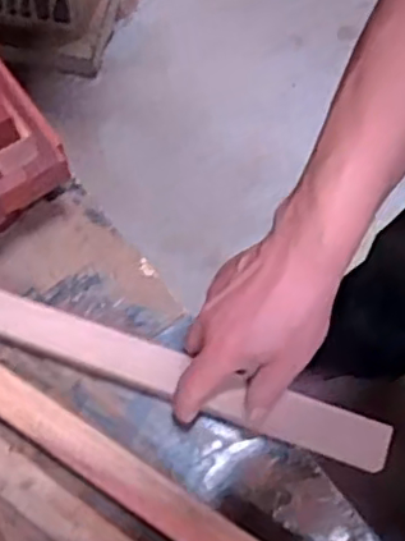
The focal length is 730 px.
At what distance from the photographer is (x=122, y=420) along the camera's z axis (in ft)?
1.78

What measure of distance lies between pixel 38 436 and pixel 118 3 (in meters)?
1.19

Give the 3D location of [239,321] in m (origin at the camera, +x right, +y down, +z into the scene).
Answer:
(0.023, 0.032, 0.467)

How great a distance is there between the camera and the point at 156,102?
56.90 inches

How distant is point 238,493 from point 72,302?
19.1cm

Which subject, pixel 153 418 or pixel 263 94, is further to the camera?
pixel 263 94

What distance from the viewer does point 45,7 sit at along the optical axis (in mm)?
1437

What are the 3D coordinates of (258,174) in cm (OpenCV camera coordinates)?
(10.7, -18.5, 141.3)

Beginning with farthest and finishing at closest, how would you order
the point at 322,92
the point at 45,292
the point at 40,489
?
the point at 322,92, the point at 45,292, the point at 40,489

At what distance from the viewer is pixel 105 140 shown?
1.40 m

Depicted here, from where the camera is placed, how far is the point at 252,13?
1.53 metres

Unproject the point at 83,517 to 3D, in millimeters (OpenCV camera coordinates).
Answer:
(-81, 167, 498)

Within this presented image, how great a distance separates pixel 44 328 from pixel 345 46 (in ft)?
3.74

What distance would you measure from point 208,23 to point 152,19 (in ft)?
0.39

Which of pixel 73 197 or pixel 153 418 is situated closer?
pixel 153 418

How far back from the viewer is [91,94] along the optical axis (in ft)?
4.70

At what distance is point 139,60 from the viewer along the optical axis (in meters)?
1.47

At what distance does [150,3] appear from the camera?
152.9 centimetres

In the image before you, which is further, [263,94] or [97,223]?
[263,94]

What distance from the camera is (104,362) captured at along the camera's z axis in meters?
0.54

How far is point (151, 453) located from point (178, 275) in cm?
76.3

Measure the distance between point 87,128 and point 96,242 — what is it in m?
0.85

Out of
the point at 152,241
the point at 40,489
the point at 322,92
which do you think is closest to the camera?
the point at 40,489
